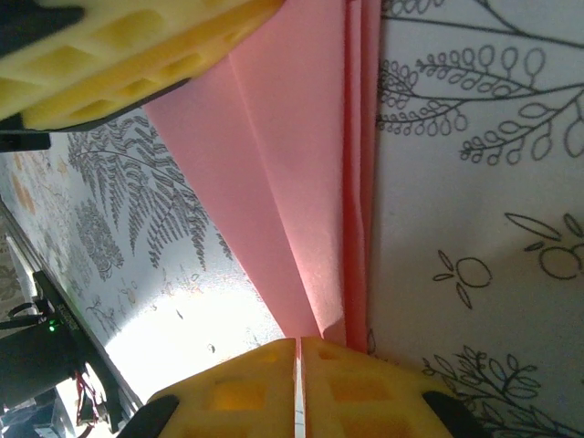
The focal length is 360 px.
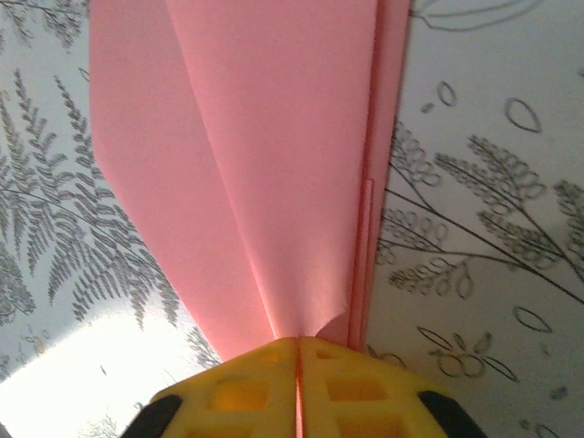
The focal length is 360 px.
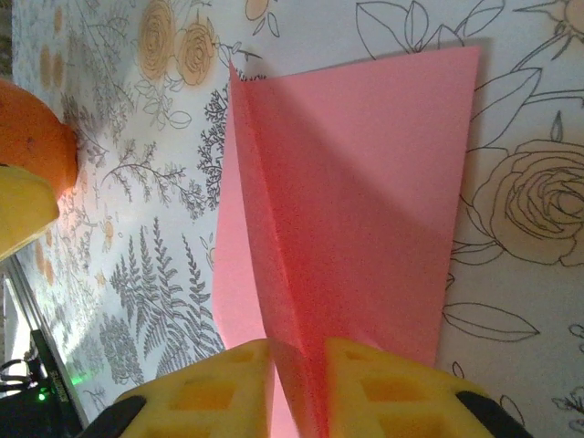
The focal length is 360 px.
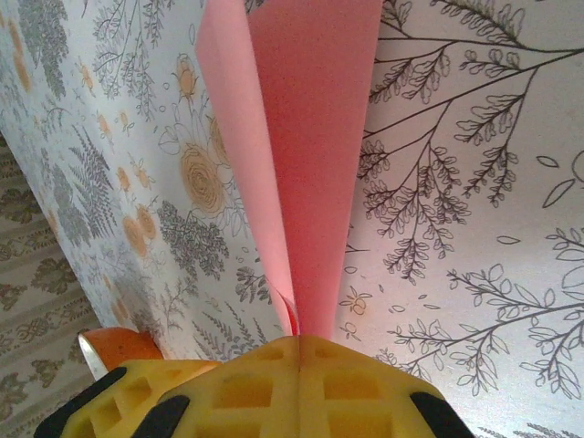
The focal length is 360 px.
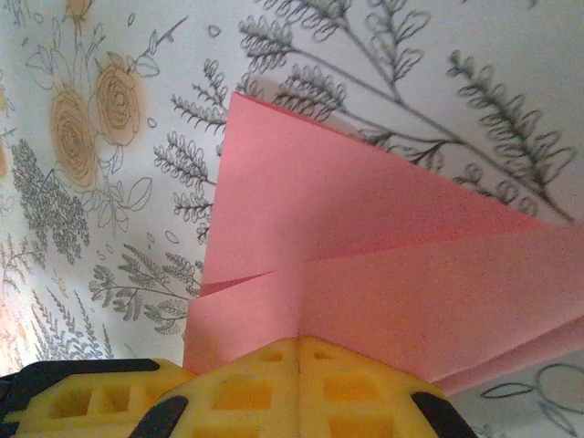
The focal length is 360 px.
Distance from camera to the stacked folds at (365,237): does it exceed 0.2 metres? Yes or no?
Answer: No.
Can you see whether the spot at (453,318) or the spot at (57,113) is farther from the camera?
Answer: spot at (57,113)
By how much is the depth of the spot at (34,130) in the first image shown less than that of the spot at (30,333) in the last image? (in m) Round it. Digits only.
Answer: 0.18
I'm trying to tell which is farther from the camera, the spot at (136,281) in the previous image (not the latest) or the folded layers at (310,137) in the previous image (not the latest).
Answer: spot at (136,281) in the previous image (not the latest)
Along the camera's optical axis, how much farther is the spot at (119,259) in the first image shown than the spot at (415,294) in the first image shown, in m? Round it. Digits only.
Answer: 0.12
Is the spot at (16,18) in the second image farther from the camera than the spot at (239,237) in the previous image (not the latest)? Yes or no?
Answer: No.
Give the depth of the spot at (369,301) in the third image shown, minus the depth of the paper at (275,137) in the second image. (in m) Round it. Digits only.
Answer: 0.02
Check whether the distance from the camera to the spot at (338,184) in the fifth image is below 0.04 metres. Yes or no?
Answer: No.
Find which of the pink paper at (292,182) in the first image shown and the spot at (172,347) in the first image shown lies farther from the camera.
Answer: spot at (172,347) in the first image shown
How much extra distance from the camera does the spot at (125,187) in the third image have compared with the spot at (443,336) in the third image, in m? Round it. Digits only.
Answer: 0.13
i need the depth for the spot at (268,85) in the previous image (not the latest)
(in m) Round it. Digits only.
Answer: 0.12
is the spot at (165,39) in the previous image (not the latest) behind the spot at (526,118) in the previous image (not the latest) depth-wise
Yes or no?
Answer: Yes.
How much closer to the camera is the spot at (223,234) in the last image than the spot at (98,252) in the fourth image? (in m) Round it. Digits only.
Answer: 0.32
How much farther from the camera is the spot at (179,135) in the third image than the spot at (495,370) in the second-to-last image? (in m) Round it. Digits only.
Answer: 0.06
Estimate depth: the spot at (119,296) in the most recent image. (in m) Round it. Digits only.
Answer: 0.15
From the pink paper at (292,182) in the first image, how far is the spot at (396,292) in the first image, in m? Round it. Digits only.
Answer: 0.03
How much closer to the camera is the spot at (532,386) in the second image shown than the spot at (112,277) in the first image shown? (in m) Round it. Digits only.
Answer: 0.15
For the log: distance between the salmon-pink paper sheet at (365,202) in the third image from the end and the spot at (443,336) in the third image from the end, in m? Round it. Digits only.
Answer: 0.04
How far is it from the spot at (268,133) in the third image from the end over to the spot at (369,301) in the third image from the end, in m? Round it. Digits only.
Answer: 0.07
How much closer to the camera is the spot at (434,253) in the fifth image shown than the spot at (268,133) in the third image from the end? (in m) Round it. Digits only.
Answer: 0.06
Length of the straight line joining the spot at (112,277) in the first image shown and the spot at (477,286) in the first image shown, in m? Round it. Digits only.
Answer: 0.21
